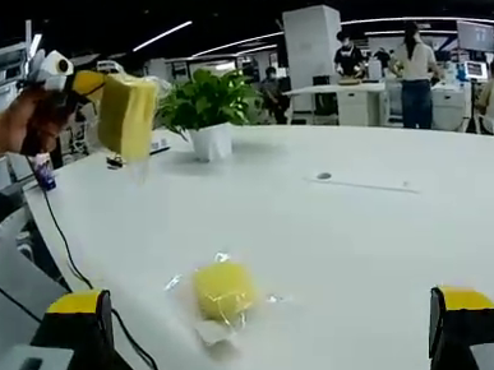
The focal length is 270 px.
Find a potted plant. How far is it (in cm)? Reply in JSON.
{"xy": [202, 106], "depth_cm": 79.8}
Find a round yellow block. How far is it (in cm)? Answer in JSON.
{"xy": [225, 291], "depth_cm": 30.1}
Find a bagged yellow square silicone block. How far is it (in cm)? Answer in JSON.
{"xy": [129, 97], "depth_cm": 25.2}
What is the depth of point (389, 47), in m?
5.479
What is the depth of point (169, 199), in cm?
70.0
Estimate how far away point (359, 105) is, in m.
3.083
